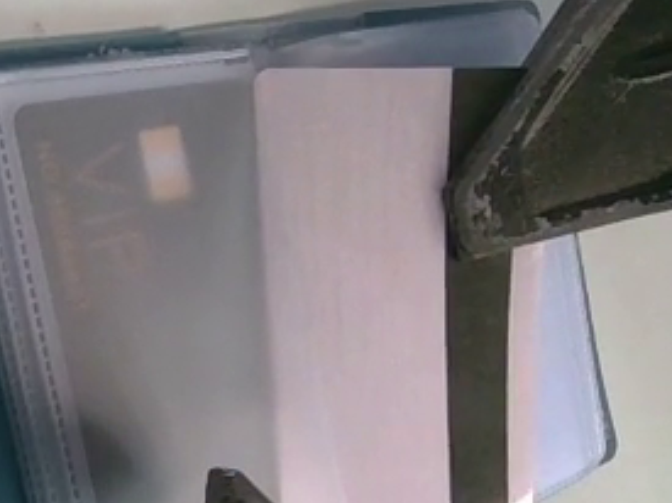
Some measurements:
From the camera's viewpoint, the closer of the spot at (x=595, y=272) and the spot at (x=240, y=352) is the spot at (x=240, y=352).
Along the camera's viewing axis, the spot at (x=238, y=311) is 6.7 in out.
When the spot at (x=668, y=406) and the spot at (x=226, y=37) are compared by camera distance, the farther is the spot at (x=668, y=406).
The camera's distance to the spot at (x=355, y=59) comes out to 7.8 in.
